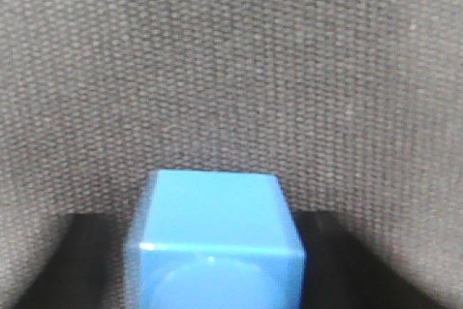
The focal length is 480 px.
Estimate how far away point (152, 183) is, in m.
0.11
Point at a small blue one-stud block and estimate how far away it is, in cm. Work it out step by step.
Position in the image: (215, 254)
Edge pixels: (126, 268), (303, 268)
Apparent size = 303 - 126 = 177 px
Real size ≈ 3.1 cm
Depth = focal length * real size / apparent size = 480 * 3.1 / 177 = 8.4 cm
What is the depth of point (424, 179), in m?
0.12
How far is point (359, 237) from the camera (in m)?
0.11
